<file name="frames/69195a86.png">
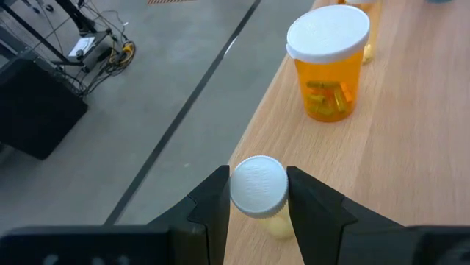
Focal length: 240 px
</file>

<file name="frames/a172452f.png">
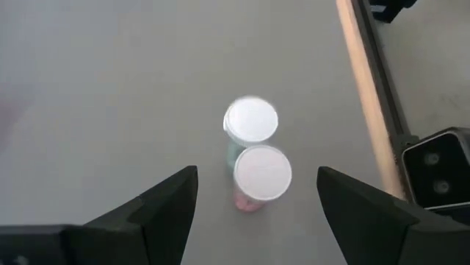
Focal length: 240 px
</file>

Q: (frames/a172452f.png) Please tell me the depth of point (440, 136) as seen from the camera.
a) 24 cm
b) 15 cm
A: b
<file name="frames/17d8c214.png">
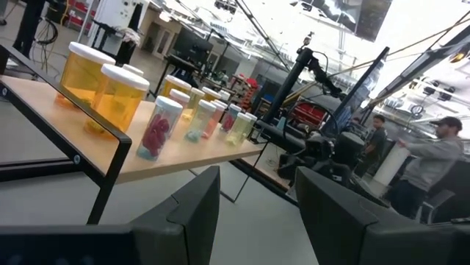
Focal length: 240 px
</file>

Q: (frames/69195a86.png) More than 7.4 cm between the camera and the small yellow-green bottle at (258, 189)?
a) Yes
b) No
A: a
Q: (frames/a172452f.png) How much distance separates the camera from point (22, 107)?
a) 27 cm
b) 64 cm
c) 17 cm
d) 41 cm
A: c
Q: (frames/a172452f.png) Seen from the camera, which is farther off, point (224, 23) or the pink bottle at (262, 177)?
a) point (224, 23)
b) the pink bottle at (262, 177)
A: a
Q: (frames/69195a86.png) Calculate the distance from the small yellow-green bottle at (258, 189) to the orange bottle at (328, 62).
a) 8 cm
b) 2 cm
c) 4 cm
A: a
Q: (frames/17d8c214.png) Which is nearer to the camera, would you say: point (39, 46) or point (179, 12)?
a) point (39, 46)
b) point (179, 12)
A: a
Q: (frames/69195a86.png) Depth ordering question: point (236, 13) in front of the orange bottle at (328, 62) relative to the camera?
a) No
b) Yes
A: a
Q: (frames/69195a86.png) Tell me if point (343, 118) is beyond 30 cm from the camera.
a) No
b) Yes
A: a
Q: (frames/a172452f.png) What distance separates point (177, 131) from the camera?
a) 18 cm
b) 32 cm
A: a
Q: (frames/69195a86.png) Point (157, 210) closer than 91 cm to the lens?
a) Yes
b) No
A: b
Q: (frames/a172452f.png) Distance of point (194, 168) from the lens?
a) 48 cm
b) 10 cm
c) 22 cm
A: b
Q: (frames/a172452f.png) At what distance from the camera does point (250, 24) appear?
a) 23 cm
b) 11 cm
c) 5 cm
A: a
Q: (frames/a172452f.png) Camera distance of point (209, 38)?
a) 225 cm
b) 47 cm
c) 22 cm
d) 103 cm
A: c
